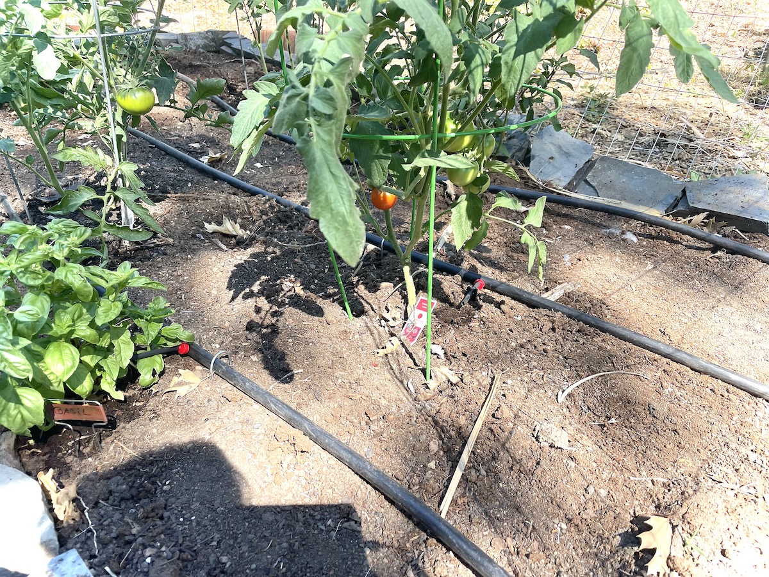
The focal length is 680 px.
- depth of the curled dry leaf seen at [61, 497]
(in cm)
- 68.5 centimeters.
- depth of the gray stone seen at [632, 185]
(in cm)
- 134.4 centimeters.
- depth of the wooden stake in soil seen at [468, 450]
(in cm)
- 75.9 centimeters.
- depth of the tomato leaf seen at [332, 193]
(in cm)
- 48.7 centimeters.
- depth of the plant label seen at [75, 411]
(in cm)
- 74.2 centimeters.
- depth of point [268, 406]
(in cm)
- 79.3 centimeters.
